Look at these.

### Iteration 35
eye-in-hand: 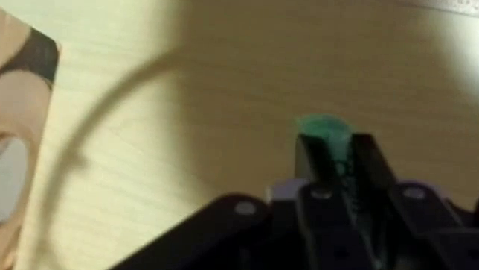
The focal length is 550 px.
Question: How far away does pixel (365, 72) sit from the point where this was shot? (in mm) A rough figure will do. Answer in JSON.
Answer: {"value_mm": 294}

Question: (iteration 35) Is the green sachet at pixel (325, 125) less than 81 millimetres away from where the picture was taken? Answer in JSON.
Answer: {"value": false}


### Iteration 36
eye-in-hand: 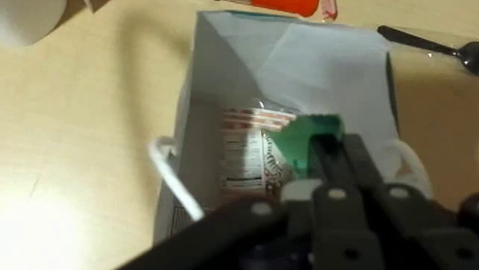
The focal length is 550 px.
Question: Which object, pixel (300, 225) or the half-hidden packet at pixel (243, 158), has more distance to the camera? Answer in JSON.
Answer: {"value": "half-hidden packet at pixel (243, 158)"}

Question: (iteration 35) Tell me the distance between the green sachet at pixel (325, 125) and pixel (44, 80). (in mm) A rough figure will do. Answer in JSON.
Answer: {"value_mm": 218}

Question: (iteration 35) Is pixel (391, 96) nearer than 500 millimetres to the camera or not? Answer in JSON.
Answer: {"value": true}

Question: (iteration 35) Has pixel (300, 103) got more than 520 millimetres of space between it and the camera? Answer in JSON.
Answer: {"value": false}

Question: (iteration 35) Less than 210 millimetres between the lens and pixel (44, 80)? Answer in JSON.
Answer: {"value": false}

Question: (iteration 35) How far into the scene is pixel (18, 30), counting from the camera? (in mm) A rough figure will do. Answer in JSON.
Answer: {"value_mm": 298}

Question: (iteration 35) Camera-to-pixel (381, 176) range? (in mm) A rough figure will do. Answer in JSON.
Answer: {"value_mm": 142}

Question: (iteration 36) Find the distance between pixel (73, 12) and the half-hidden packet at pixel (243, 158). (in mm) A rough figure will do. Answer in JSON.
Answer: {"value_mm": 228}

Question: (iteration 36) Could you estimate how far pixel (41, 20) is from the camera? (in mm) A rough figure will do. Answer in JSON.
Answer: {"value_mm": 502}

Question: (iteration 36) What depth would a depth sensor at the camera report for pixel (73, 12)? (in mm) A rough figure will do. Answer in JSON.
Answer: {"value_mm": 542}

